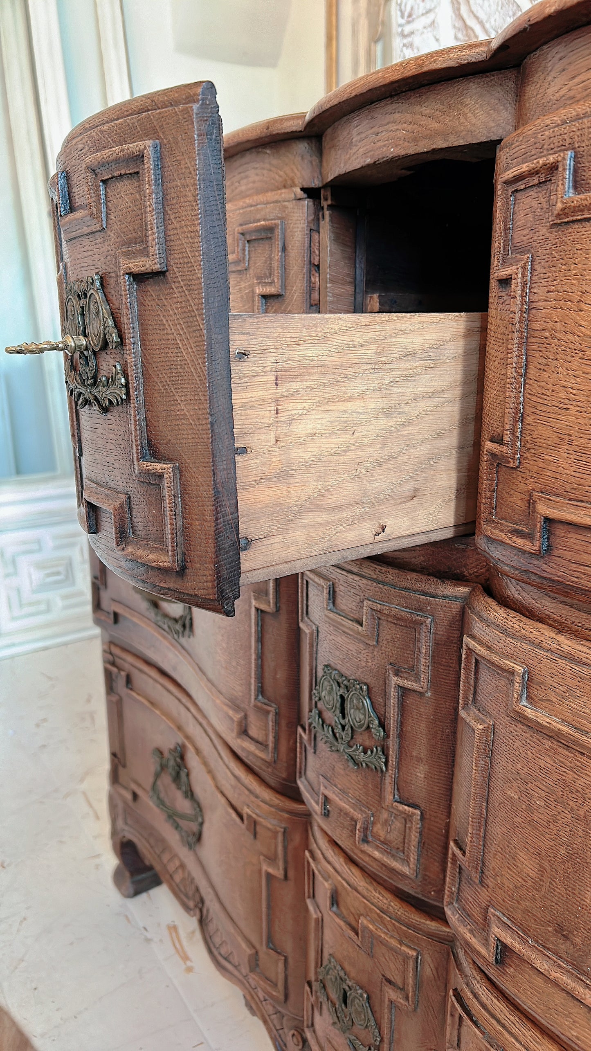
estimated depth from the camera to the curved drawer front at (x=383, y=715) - 27 in
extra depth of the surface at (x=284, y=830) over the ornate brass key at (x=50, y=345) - 12 in
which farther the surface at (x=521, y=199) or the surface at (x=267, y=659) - the surface at (x=267, y=659)
